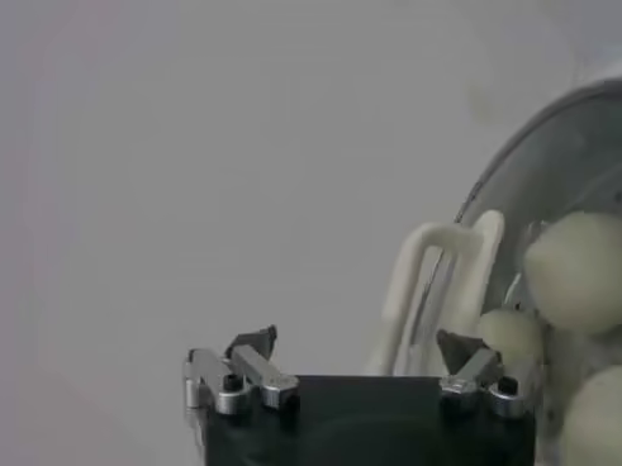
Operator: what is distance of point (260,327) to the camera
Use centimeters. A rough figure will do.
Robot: Its depth is about 58 centimeters.
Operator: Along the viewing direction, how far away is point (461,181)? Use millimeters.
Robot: Estimated at 590 millimeters.
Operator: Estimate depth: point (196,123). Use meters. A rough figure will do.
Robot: About 0.59 meters.
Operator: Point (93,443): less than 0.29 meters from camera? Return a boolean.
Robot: false
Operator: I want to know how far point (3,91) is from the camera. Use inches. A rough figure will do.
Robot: Its depth is about 22 inches.
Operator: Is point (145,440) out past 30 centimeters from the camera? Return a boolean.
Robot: true
